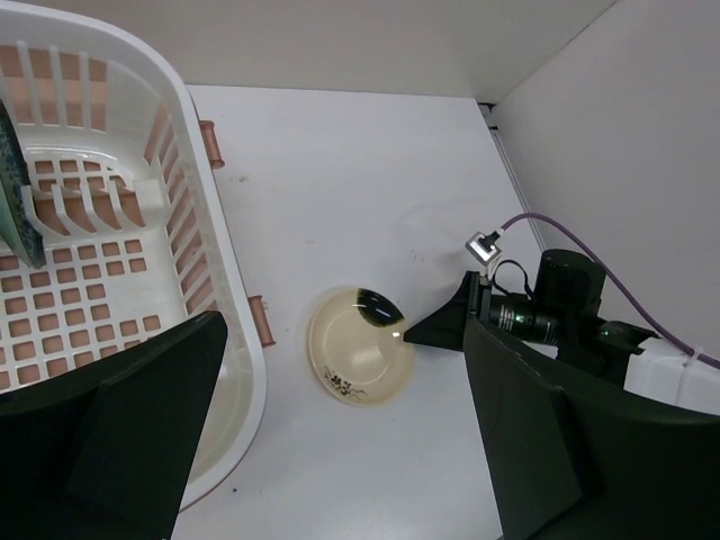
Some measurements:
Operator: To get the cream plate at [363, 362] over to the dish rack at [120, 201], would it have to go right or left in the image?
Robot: Left.
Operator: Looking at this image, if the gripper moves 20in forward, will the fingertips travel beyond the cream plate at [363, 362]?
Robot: Yes.
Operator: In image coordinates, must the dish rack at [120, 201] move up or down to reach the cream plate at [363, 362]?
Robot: Down.
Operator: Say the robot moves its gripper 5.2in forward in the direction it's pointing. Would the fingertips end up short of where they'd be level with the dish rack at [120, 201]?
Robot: Yes.
